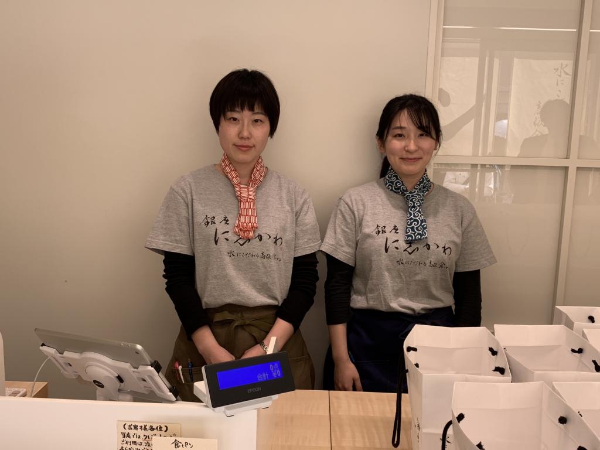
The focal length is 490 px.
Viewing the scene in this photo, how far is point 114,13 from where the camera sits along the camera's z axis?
7.11ft

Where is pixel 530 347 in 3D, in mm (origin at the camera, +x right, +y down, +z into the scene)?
(585, 310, 1247)

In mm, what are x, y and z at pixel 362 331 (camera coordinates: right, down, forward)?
(254, 432, 1986)

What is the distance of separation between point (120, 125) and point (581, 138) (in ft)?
6.85

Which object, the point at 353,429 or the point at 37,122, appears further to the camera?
the point at 37,122

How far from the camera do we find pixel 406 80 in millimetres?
2186

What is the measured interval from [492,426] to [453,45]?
1.74 metres

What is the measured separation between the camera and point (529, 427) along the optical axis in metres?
0.97

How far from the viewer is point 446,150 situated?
88.4 inches

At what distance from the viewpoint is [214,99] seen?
1919 mm

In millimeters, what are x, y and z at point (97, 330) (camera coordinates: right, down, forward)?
(-969, 503, 2354)

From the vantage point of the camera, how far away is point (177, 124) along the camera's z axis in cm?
223

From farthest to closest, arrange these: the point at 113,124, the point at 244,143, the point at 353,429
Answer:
the point at 113,124, the point at 244,143, the point at 353,429

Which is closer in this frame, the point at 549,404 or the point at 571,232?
the point at 549,404

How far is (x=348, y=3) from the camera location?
2148mm

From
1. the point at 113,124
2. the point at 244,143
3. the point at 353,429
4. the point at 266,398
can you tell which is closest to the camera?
the point at 266,398

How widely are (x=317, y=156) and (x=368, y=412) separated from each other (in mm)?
1188

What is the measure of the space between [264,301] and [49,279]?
1135mm

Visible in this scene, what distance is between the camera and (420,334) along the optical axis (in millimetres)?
1251

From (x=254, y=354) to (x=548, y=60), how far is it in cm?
180

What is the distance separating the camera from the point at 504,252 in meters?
2.29

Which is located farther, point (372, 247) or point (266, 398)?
point (372, 247)

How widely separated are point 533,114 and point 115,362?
79.7 inches
